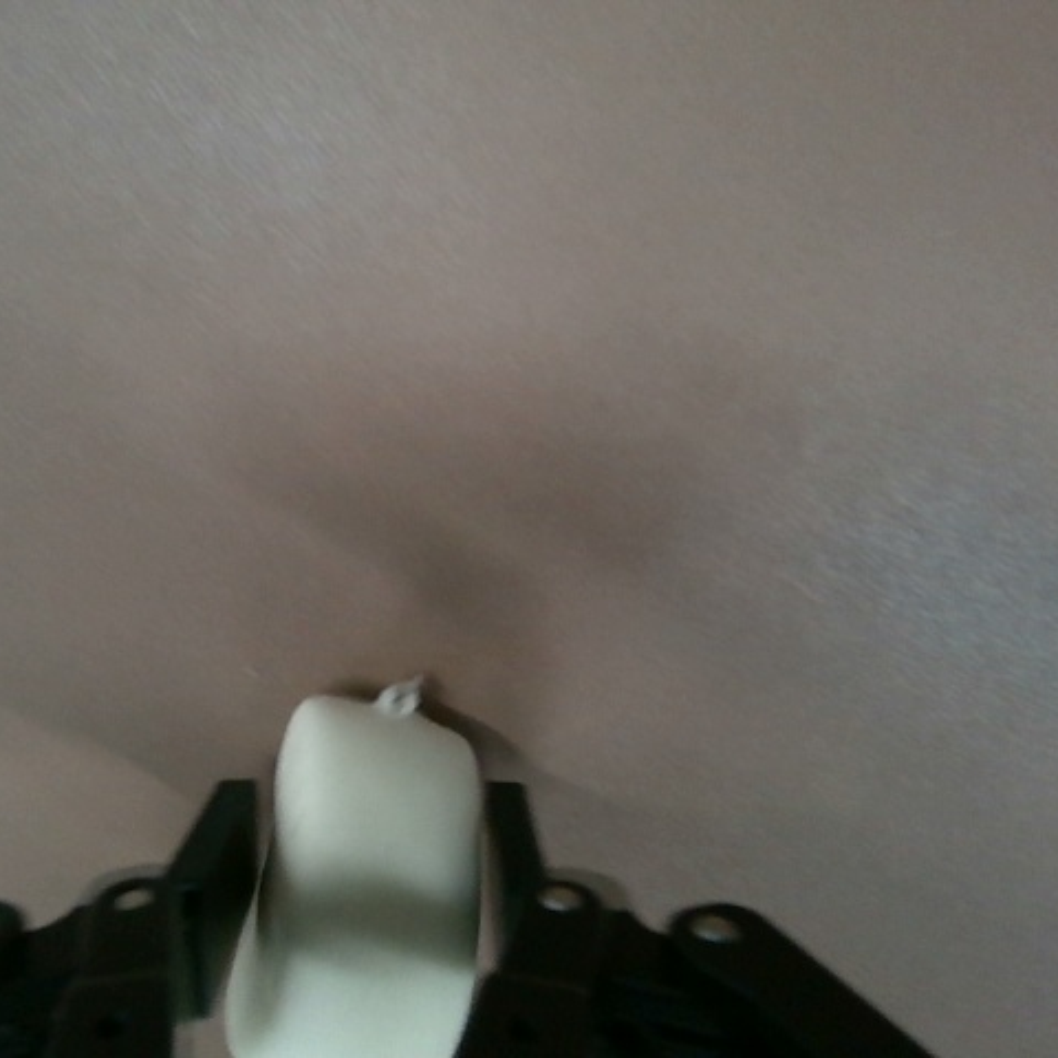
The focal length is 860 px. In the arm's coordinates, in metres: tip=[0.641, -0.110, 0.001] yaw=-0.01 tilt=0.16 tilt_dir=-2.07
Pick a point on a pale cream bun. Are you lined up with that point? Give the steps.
Pale cream bun: at (371, 882)
Where the gripper would land: (367, 861)
Offset right in the image ≈ 0.006 m
Offset up in the image ≈ 0.019 m (measured parallel to the ground, though from here the point appears below the landing spot)
Image right, in the arm's axes = (cos(yaw), sin(yaw)) = (cos(-0.01), sin(-0.01)) = (1.000, -0.010)
Image up, in the arm's axes = (-sin(yaw), cos(yaw)) = (0.010, 1.000)
Move = offset right × image right + offset up × image up = 0.006 × (1.000, -0.010) + 0.019 × (0.010, 1.000) = (0.006, 0.019) m
Goal = tip + move = (0.641, -0.110) + (0.006, 0.019) = (0.647, -0.091) m
Distance to move = √(0.006² + 0.019²) = 0.01992 m
Lined up (within 0.02 m)? 0.01992 < 0.02, so yes
